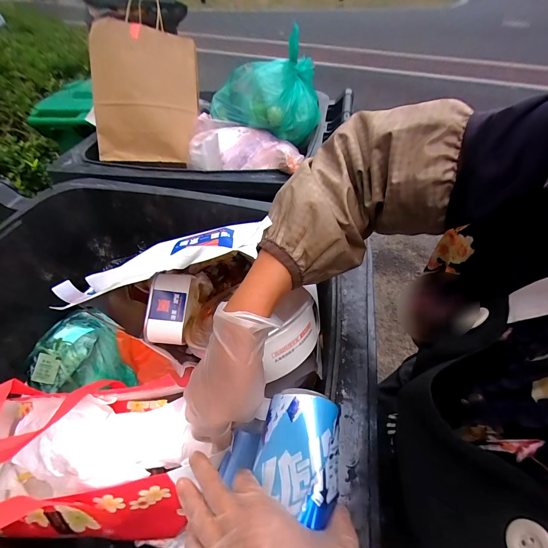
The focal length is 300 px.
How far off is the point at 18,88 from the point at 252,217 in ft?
6.432

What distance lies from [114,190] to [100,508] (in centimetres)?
49.9

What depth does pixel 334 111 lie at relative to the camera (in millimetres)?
900

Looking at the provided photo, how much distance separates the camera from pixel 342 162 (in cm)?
27.3

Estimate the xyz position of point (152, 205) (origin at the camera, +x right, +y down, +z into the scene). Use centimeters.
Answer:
(-24.1, -13.6, 59.9)

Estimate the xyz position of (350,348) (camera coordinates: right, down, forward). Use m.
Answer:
(0.097, 0.095, 0.380)

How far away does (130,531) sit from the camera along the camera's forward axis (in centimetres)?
33.2

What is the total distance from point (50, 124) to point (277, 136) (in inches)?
31.05

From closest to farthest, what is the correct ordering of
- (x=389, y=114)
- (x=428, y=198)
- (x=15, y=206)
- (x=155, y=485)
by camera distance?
1. (x=428, y=198)
2. (x=389, y=114)
3. (x=155, y=485)
4. (x=15, y=206)

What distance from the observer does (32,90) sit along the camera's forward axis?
5.505 ft

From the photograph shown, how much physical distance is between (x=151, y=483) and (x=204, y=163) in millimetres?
634

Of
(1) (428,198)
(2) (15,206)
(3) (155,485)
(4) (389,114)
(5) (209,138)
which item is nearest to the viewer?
(1) (428,198)

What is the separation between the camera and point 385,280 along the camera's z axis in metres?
1.673

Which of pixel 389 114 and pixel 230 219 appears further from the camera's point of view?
pixel 230 219

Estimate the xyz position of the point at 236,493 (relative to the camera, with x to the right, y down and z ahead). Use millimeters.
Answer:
(-27, 160, 219)

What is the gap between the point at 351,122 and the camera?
290 mm

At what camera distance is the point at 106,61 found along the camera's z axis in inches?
25.74

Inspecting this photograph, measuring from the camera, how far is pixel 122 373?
0.524 m

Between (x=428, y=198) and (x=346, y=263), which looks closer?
(x=428, y=198)

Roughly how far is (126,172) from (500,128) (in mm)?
666

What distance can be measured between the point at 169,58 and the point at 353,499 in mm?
871

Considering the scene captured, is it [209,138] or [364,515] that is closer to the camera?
[364,515]

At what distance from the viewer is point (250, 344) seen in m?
0.251
